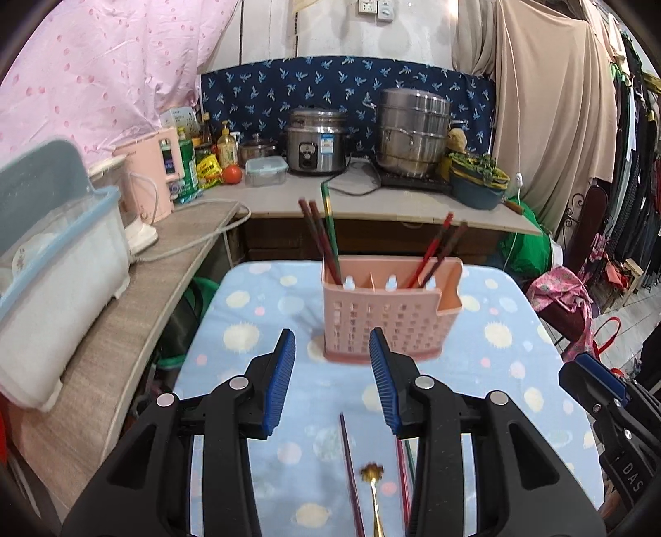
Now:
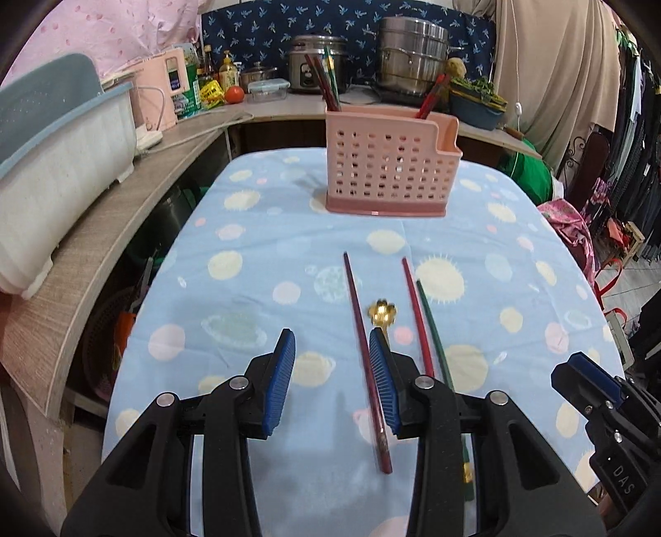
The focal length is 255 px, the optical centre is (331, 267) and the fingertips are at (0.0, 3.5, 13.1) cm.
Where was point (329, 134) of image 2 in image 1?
[327, 302]
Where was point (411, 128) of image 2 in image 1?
[411, 298]
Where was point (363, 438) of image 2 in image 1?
out of view
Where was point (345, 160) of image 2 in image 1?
[343, 324]
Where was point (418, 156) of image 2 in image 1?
[417, 319]
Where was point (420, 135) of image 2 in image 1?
[421, 302]
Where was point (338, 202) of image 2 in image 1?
[336, 355]
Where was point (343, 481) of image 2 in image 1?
out of view
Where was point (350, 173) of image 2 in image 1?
[348, 335]
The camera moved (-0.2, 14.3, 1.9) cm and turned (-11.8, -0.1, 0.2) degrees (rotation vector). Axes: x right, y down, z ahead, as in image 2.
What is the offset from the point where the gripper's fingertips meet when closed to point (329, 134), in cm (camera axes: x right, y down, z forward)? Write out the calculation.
In image 1: (327, 302)
Lens distortion: too large to triangulate
Depth by eye ≈ 27.9 cm
Right of the camera ≈ -0.2 cm
Down from the camera ≈ -16.2 cm
From the fingertips = (right, down, depth) − fingertips = (-0.2, -16.2, 27.9) − (0.0, 3.5, 13.1) = (-0.2, -19.7, 14.8) cm
Between the fingers? no
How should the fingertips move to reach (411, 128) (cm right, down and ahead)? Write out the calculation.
In image 1: (411, 298)
Lens distortion: too large to triangulate
Depth by eye ≈ 25.9 cm
Right of the camera ≈ 9.5 cm
Down from the camera ≈ -16.5 cm
From the fingertips = (right, down, depth) − fingertips = (9.5, -16.5, 25.9) − (0.0, 3.5, 13.1) = (9.5, -20.0, 12.8) cm
Between the fingers? no
